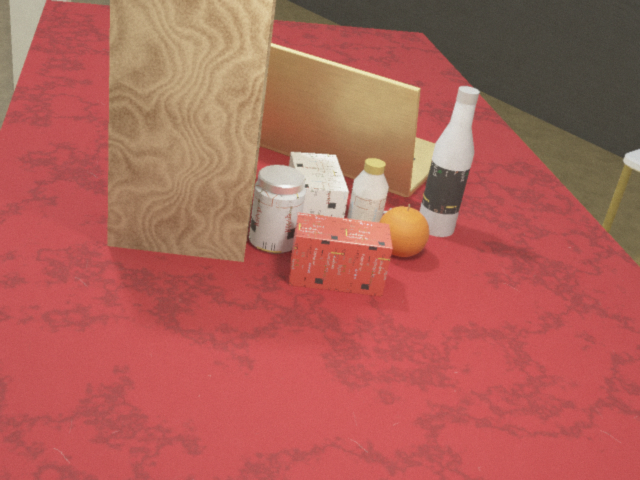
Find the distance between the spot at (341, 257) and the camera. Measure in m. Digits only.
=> 1.07
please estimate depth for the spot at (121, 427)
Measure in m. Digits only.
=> 0.83
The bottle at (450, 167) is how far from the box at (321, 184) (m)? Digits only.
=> 0.19
